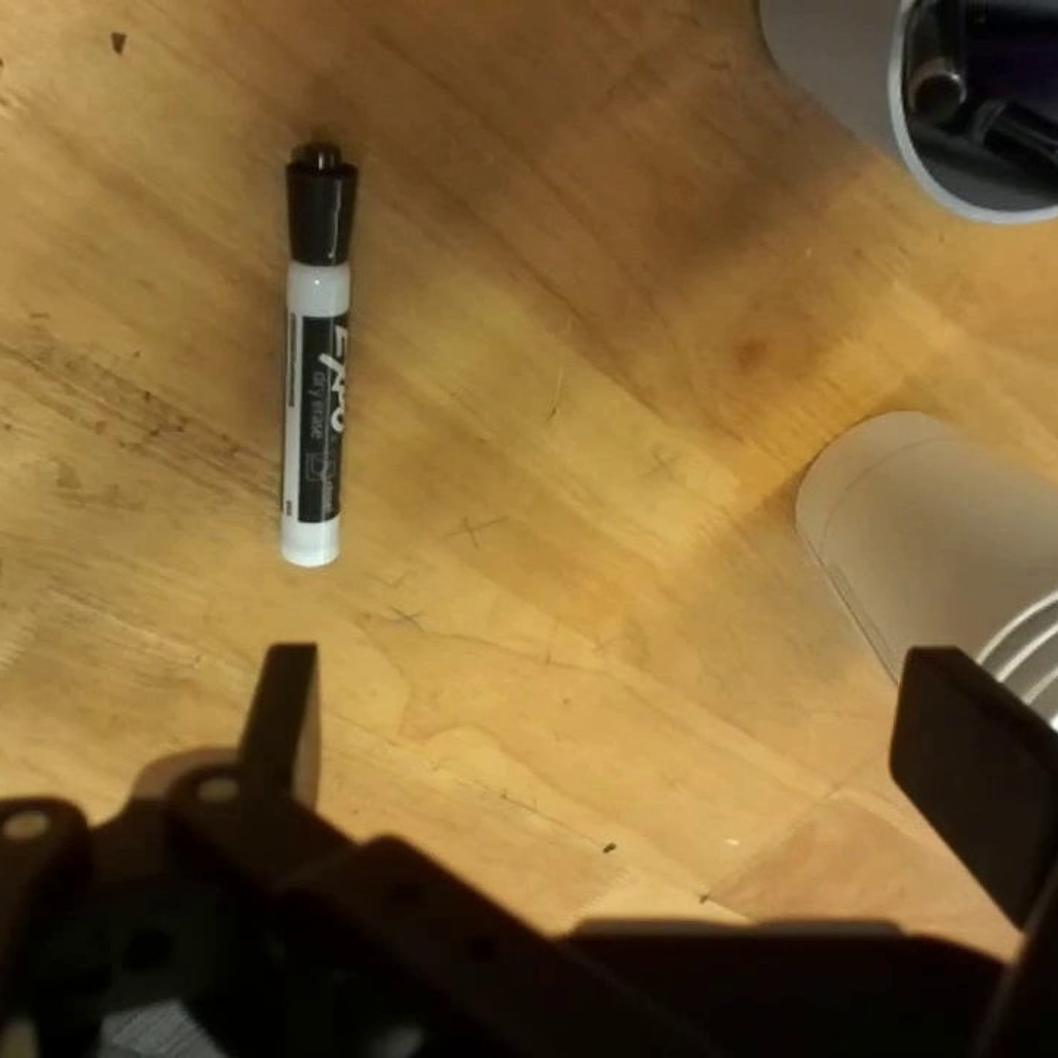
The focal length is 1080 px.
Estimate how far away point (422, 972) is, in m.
0.081
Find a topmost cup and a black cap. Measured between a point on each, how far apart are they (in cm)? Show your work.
Topmost cup: pixel (838, 41), depth ≈ 22.8 cm
Black cap: pixel (322, 181), depth ≈ 26.5 cm
Offset in the image plane ≈ 11.3 cm
Depth offset = 26.5 - 22.8 = 3.7 cm
Straight-line distance = sqrt(offset in the image plane^2 + depth offset^2) = sqrt(11.3^2 + 3.7^2) = 11.9 cm
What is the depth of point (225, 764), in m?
0.118
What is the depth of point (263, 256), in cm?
29.1
